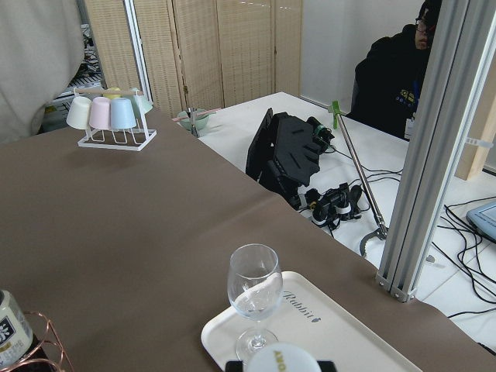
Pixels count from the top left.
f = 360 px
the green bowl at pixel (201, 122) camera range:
146 centimetres
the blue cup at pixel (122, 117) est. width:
6 centimetres
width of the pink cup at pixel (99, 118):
6 centimetres
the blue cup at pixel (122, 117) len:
9 centimetres
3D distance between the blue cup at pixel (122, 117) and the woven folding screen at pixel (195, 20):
106 centimetres
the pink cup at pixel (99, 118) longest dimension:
10 centimetres
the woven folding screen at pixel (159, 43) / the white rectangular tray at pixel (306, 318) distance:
160 centimetres
